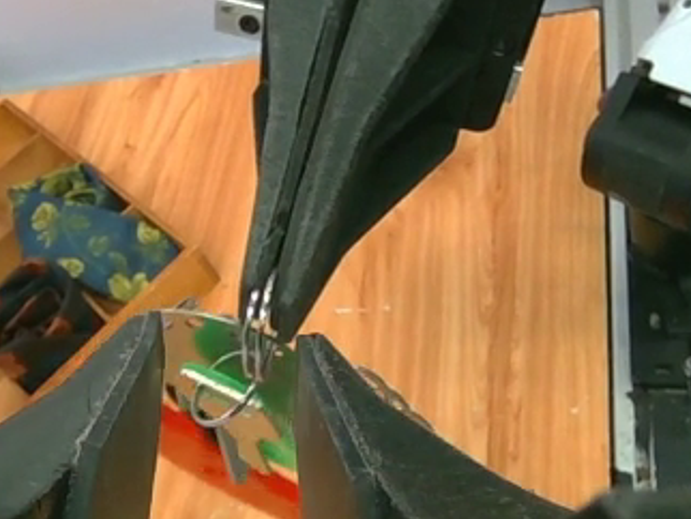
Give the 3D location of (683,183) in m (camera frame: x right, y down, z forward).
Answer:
(0.171, -0.039, 0.456)

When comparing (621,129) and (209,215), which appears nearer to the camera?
(621,129)

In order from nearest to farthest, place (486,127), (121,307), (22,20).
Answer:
(486,127) < (121,307) < (22,20)

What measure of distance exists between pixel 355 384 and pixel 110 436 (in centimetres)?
3.5

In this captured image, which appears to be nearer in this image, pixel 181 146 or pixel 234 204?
pixel 234 204

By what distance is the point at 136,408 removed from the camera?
113mm

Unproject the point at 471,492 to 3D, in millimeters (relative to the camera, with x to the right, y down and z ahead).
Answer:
(11, 21, 80)

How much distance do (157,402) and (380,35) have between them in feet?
0.257

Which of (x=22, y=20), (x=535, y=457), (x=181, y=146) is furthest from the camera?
(x=22, y=20)

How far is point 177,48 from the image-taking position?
0.901 m

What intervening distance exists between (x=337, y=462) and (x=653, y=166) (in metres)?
0.415

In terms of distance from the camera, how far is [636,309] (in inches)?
22.06

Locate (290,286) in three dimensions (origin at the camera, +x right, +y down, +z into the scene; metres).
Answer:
(-0.011, 0.005, 0.160)

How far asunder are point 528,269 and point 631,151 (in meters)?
0.152

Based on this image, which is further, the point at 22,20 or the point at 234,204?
the point at 22,20

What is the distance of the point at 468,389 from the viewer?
565 millimetres

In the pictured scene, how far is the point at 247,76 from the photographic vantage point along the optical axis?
81.4 centimetres

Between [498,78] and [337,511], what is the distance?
0.472 ft

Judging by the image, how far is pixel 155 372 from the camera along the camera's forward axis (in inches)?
5.39

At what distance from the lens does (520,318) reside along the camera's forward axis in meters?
0.586

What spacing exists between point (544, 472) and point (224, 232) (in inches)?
12.64

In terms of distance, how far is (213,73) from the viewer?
832 millimetres

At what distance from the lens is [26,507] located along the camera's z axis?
6.6 cm
